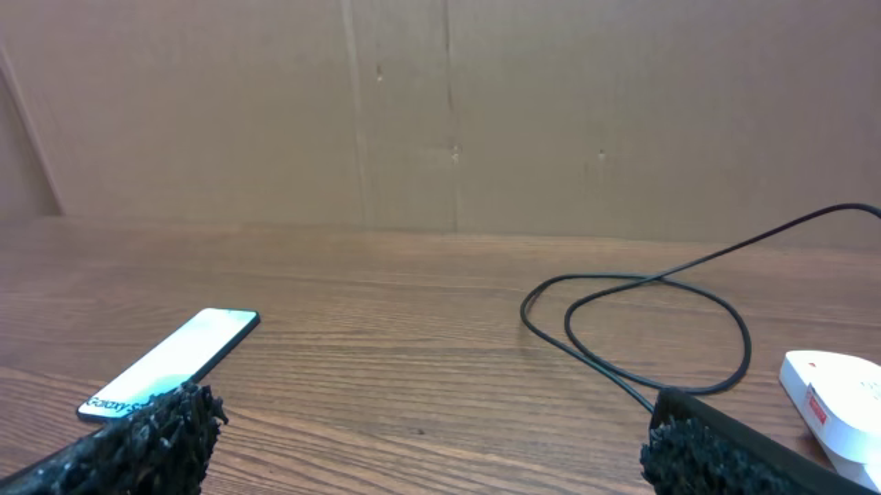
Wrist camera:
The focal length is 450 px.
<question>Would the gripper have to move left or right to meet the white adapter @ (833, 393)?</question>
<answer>right</answer>
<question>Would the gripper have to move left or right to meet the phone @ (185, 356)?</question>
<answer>left</answer>
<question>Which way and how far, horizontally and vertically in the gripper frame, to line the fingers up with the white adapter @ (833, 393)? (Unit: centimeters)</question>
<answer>23.7 to the right and 12.0 down</answer>
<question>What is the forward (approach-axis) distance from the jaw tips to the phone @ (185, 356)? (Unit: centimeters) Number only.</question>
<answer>26.3</answer>
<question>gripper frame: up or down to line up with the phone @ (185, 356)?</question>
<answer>down</answer>
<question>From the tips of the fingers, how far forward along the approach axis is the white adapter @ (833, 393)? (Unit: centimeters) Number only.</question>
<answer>13.4</answer>
